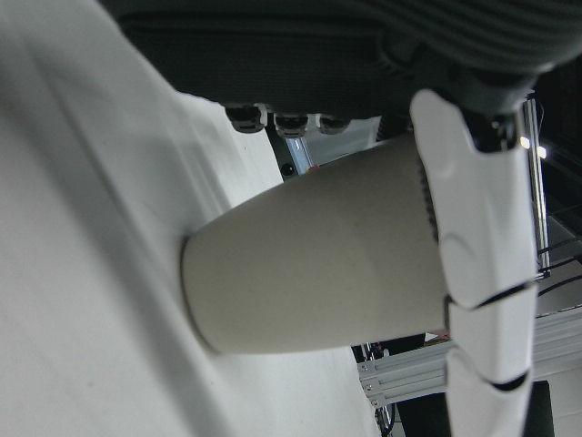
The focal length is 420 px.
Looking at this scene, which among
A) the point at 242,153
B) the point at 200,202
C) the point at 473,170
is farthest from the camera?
the point at 242,153

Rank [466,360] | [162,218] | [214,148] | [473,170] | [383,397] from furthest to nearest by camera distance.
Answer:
[383,397] > [214,148] > [162,218] > [466,360] > [473,170]

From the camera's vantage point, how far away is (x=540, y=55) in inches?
2.39

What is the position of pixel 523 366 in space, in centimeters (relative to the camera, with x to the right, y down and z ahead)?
(5.2, 3.4, 9.4)

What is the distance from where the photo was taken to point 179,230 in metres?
0.17

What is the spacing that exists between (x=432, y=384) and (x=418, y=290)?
1.752 ft

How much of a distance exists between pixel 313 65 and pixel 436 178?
3.3 cm

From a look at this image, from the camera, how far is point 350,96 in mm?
89

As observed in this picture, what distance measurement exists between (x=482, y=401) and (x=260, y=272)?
72 mm

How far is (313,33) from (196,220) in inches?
5.33

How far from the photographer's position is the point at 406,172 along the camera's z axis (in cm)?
11.7

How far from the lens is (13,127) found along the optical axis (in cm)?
10.1

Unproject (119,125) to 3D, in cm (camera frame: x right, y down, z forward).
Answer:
(-6.2, -3.3, 15.2)

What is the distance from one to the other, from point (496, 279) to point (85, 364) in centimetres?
9.4

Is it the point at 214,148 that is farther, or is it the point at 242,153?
the point at 242,153

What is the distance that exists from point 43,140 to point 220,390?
0.11m

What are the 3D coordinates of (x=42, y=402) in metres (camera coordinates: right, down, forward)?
(-0.051, 0.038, 0.086)

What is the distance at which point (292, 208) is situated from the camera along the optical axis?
133 mm

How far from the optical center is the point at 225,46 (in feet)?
0.26

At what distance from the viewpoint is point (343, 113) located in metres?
0.10

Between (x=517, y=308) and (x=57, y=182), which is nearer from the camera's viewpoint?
(x=517, y=308)

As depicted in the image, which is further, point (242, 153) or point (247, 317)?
point (242, 153)

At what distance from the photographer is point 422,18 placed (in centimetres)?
6.0
